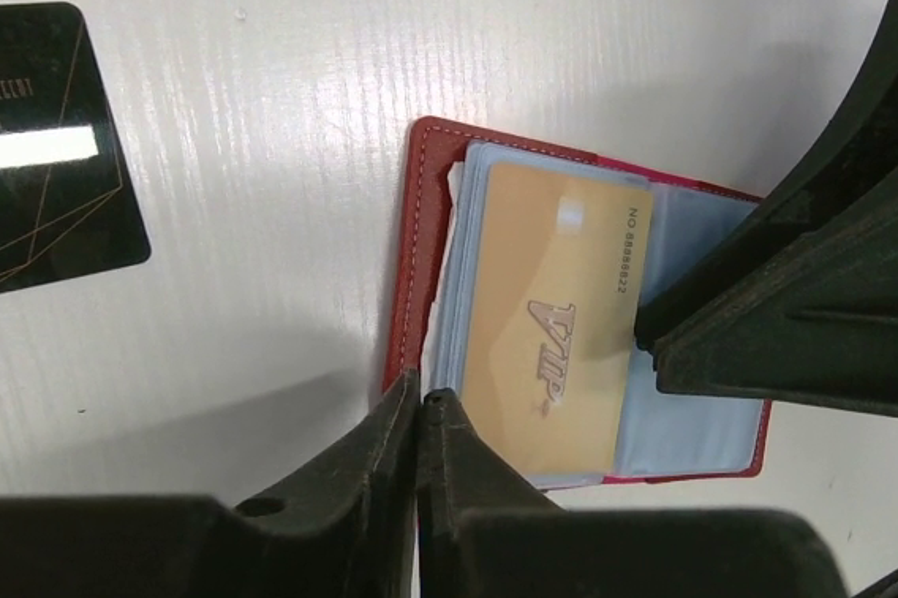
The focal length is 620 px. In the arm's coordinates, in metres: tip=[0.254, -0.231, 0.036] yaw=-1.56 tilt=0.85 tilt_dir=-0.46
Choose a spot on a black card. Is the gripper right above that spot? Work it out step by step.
Black card: pixel (37, 204)
Spot straight below the gripper: (390, 385)
Gap right in the image ≈ -0.077 m
Gap up in the image ≈ 0.046 m
Image right, in the arm's axes = (cos(yaw), sin(yaw)) = (cos(-1.56), sin(-1.56)) = (0.011, -1.000)
Image up, in the arm's axes = (-sin(yaw), cos(yaw)) = (1.000, 0.011)
Move = gap right · image right + gap up · image up = -0.077 · (0.011, -1.000) + 0.046 · (1.000, 0.011) = (0.045, 0.078) m
Goal = tip + move = (0.254, -0.231) + (0.045, 0.078) = (0.299, -0.153) m
Length of the move = √(0.045² + 0.078²) = 0.090 m
Lined up (within 0.02 m)? 0.090 ≥ 0.02, so no
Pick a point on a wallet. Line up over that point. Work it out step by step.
Wallet: pixel (672, 435)
Spot straight below the gripper: (390, 385)
Gap right in the image ≈ 0.094 m
Gap up in the image ≈ -0.026 m
Image right, in the arm's axes = (cos(yaw), sin(yaw)) = (cos(-1.56), sin(-1.56)) = (0.011, -1.000)
Image up, in the arm's axes = (-sin(yaw), cos(yaw)) = (1.000, 0.011)
Move = gap right · image right + gap up · image up = 0.094 · (0.011, -1.000) + (-0.026) · (1.000, 0.011) = (-0.025, -0.094) m
Goal = tip + move = (0.254, -0.231) + (-0.025, -0.094) = (0.229, -0.325) m
Length of the move = √((-0.025)² + (-0.094)²) = 0.097 m
Lined up already (within 0.02 m)? 0.097 ≥ 0.02, so no
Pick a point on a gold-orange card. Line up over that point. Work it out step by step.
Gold-orange card: pixel (563, 238)
Spot straight below the gripper: (390, 385)
Gap right in the image ≈ 0.047 m
Gap up in the image ≈ 0.038 m
Image right, in the arm's axes = (cos(yaw), sin(yaw)) = (cos(-1.56), sin(-1.56)) = (0.011, -1.000)
Image up, in the arm's axes = (-sin(yaw), cos(yaw)) = (1.000, 0.011)
Move = gap right · image right + gap up · image up = 0.047 · (0.011, -1.000) + 0.038 · (1.000, 0.011) = (0.039, -0.047) m
Goal = tip + move = (0.254, -0.231) + (0.039, -0.047) = (0.293, -0.278) m
Length of the move = √(0.039² + (-0.047)²) = 0.061 m
Lined up already (within 0.02 m)? 0.061 ≥ 0.02, so no
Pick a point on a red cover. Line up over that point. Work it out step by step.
Red cover: pixel (437, 143)
Spot straight below the gripper: (390, 385)
Gap right in the image ≈ 0.014 m
Gap up in the image ≈ 0.063 m
Image right, in the arm's axes = (cos(yaw), sin(yaw)) = (cos(-1.56), sin(-1.56)) = (0.011, -1.000)
Image up, in the arm's axes = (-sin(yaw), cos(yaw)) = (1.000, 0.011)
Move = gap right · image right + gap up · image up = 0.014 · (0.011, -1.000) + 0.063 · (1.000, 0.011) = (0.063, -0.013) m
Goal = tip + move = (0.254, -0.231) + (0.063, -0.013) = (0.317, -0.244) m
Length of the move = √(0.063² + (-0.013)²) = 0.064 m
Lined up already (within 0.02 m)? 0.064 ≥ 0.02, so no
